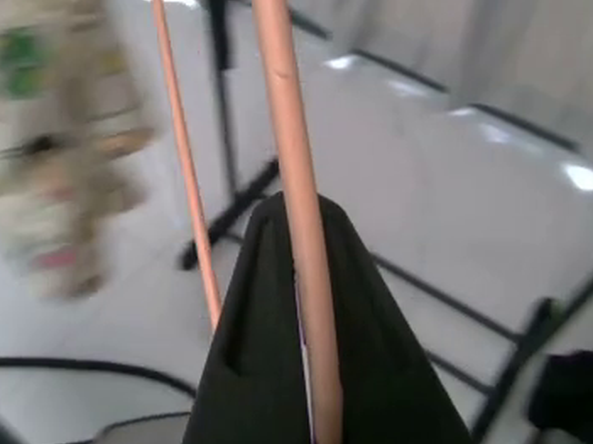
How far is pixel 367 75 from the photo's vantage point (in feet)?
5.522

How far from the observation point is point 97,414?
1.075 m

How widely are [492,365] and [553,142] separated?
26.66 inches

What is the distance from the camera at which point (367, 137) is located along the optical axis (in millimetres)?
1544

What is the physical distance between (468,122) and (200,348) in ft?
3.202

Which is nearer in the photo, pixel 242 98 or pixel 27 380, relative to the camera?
pixel 27 380

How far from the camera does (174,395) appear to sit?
1103 millimetres

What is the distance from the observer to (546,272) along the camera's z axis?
4.305 feet

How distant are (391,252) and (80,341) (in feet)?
2.438

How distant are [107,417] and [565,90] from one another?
4.421ft

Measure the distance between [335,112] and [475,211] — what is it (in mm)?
482

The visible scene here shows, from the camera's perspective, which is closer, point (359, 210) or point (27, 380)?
point (27, 380)

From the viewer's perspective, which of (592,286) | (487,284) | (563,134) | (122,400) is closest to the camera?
(592,286)

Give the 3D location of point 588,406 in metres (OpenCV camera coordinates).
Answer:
(0.344, 0.218, 0.673)

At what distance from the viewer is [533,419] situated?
30.58 inches

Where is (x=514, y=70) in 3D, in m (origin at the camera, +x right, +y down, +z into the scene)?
(0.569, -0.400, 1.489)

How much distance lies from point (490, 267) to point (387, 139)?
0.451 meters

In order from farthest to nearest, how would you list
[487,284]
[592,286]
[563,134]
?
1. [563,134]
2. [487,284]
3. [592,286]

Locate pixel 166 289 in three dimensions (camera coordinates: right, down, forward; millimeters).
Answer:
(-303, 157, 1247)

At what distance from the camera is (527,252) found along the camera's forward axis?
134.1 cm

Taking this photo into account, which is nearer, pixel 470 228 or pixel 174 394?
pixel 174 394

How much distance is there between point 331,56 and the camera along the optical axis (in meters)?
1.719

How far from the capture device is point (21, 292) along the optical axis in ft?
4.010
